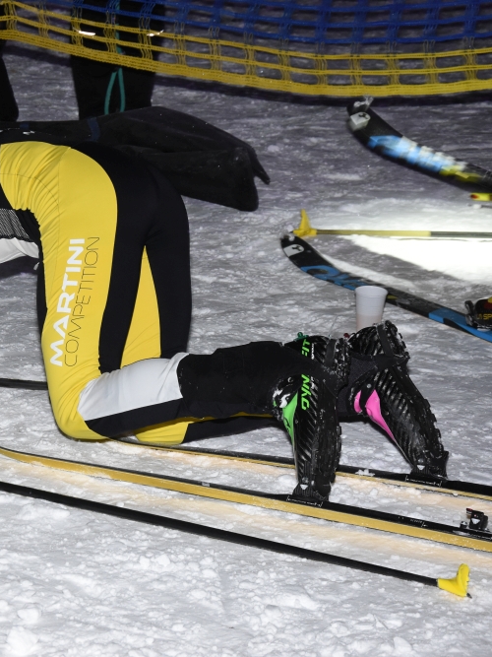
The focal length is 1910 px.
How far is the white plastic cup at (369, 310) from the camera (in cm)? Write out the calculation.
Edge pixels: (368, 285), (368, 327)
True size ≈ 15.4 cm
Size in the image = 327 - 285 = 42 px
Depth = focal length × true size / size in the image = 1910 × 15.4 / 42 = 700.3 cm
